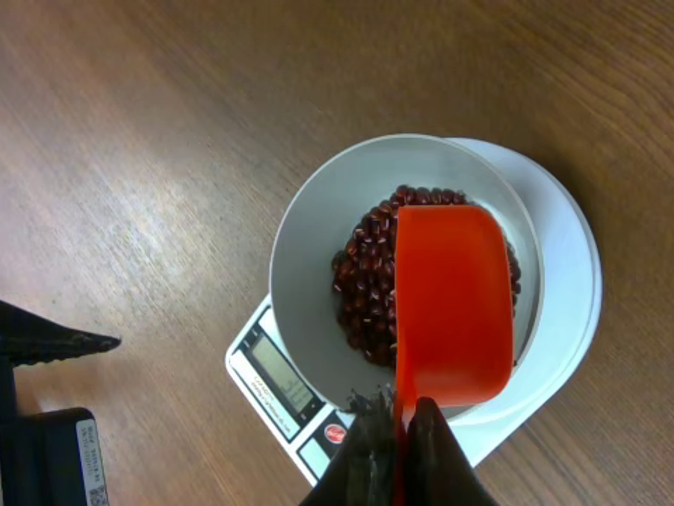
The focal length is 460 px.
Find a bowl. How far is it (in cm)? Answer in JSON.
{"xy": [416, 160], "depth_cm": 20.9}
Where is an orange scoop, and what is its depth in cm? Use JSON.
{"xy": [454, 288], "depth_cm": 10.9}
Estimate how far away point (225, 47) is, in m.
0.336
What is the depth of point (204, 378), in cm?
32.4
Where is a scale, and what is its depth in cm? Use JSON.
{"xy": [306, 423], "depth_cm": 27.4}
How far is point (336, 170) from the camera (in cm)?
20.6
